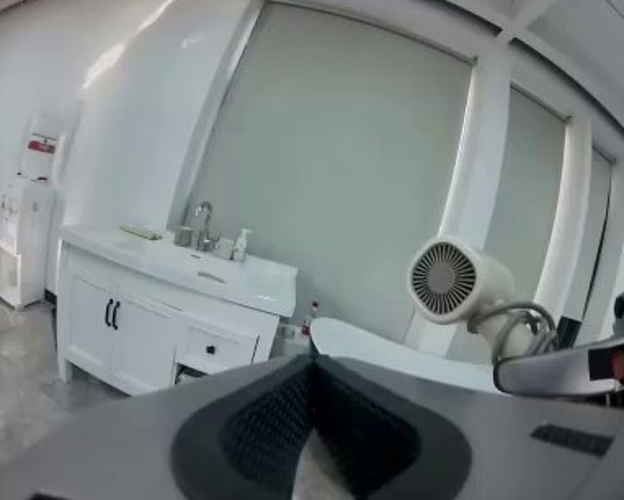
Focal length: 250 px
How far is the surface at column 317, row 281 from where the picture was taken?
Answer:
1.45 metres
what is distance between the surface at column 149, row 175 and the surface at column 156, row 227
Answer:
0.31 metres
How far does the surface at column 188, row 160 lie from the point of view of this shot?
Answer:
1.26 metres
